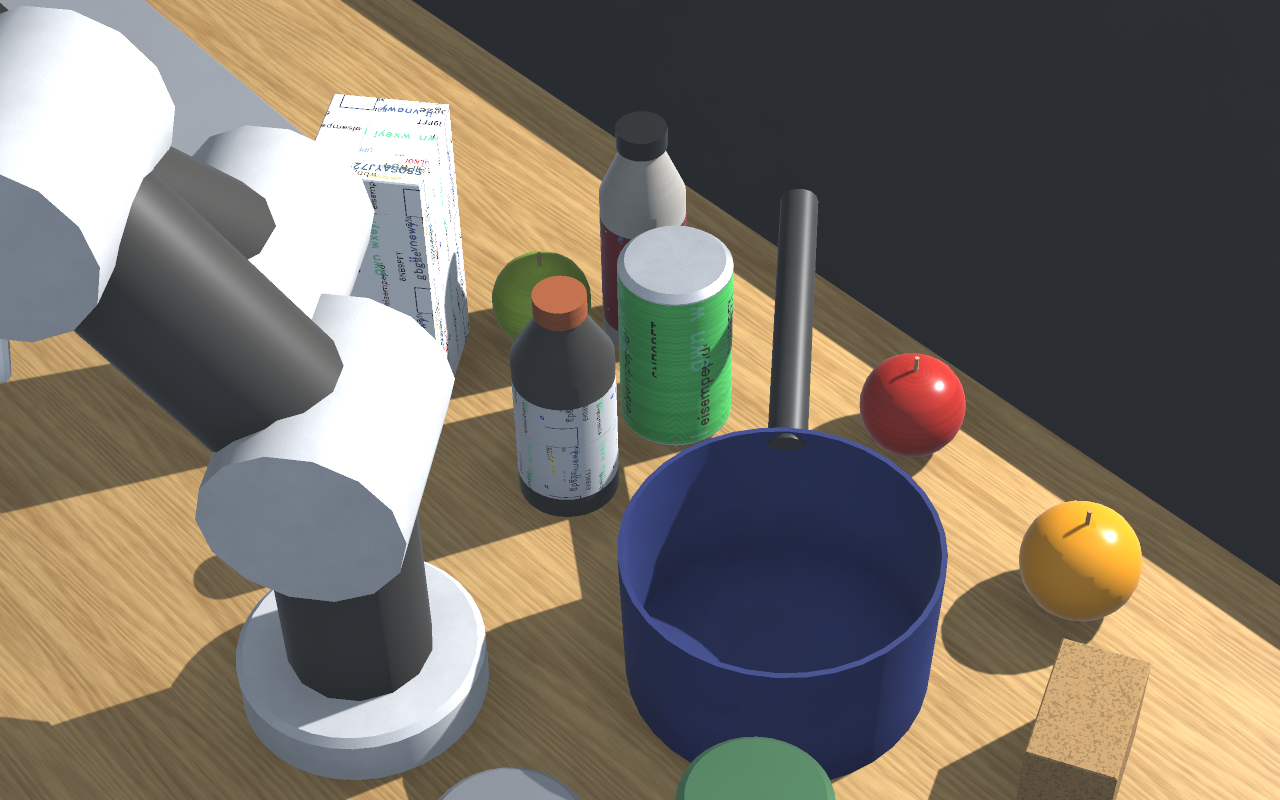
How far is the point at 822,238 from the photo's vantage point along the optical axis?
1.811 metres

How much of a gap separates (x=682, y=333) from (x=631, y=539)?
140 mm

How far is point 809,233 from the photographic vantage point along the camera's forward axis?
1319mm

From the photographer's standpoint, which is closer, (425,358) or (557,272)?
(425,358)

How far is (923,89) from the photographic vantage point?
5.333ft

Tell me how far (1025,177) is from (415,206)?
0.506m

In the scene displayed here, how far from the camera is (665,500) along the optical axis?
48.84 inches

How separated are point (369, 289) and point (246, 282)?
0.279 meters

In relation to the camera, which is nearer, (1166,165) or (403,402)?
(403,402)

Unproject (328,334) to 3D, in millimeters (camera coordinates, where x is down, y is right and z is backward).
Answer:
(-31, -148, -1096)

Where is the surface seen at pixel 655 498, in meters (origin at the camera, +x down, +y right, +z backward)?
(0.053, 0.008, -1.230)

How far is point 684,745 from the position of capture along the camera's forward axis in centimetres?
119.8

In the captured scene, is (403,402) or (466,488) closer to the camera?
(403,402)

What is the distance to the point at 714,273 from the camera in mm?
1291

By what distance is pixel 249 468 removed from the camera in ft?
3.439

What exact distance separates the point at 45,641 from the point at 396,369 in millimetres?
311

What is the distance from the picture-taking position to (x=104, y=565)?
51.44 inches
